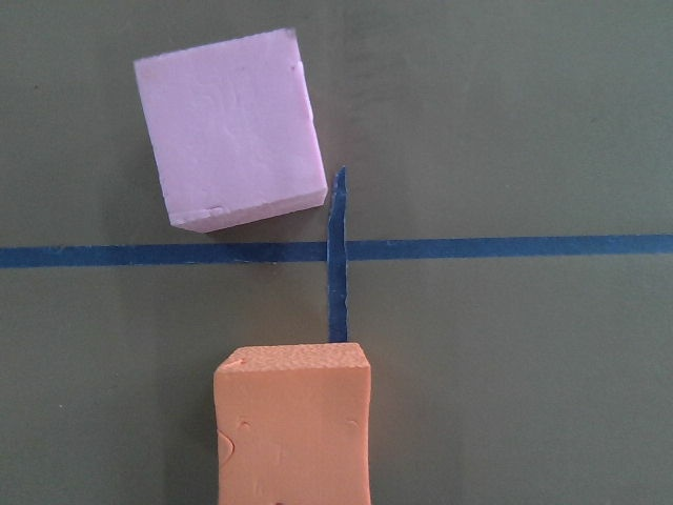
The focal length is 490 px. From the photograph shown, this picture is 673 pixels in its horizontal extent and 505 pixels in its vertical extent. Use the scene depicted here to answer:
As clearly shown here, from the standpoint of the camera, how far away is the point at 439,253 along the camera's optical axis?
0.719 feet

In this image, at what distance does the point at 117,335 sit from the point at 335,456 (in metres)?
0.11

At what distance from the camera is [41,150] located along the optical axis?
20.9cm

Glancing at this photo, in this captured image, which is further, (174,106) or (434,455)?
(434,455)

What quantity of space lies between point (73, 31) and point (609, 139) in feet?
0.80

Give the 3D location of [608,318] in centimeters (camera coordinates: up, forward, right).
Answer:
(-3.0, 22.7, 12.6)

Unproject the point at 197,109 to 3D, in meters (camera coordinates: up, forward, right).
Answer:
(0.048, 0.162, -0.046)

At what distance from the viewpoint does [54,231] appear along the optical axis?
20.9 centimetres

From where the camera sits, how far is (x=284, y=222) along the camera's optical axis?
0.702 feet

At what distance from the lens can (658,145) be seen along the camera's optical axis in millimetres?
228

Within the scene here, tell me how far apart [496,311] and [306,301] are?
86mm

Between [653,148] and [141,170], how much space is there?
0.767ft

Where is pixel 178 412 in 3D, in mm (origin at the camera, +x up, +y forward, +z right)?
(-69, 213, -69)

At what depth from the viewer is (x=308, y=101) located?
0.16 meters

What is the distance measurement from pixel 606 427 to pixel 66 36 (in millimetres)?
299

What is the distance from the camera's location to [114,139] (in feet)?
0.69

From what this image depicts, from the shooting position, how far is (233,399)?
0.531ft

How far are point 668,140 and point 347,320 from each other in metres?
0.17

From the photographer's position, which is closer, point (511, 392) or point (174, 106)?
point (174, 106)

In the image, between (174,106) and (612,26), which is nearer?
(174,106)

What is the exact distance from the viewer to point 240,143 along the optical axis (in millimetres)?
163
